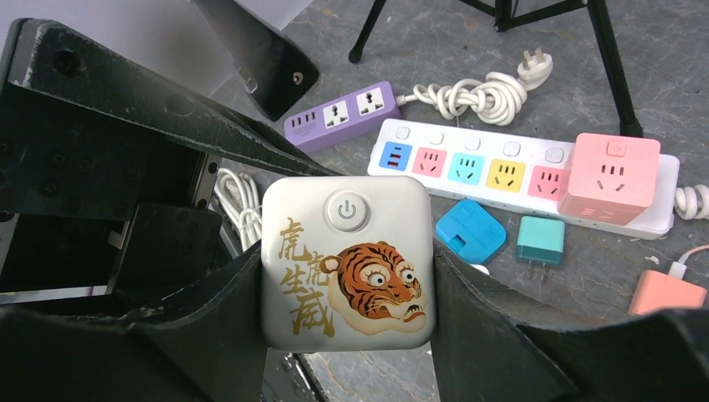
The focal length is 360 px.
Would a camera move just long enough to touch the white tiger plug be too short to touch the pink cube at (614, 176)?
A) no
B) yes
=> B
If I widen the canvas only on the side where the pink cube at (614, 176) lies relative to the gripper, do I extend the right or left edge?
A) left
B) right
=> B
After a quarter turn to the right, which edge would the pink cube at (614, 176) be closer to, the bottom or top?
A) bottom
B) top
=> A
